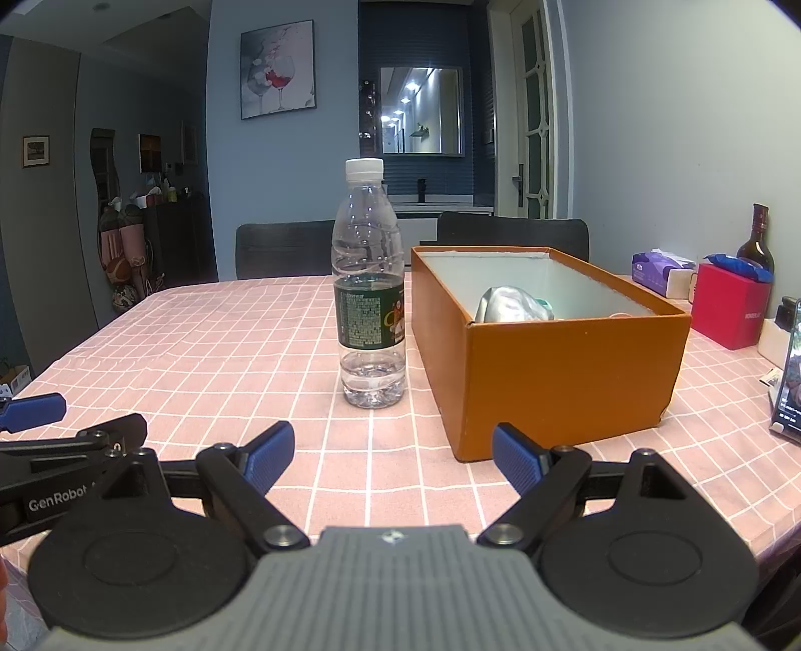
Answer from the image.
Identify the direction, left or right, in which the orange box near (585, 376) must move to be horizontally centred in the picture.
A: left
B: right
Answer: A
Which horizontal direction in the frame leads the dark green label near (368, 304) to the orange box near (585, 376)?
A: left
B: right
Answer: B
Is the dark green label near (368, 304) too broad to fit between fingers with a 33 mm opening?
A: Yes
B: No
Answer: A
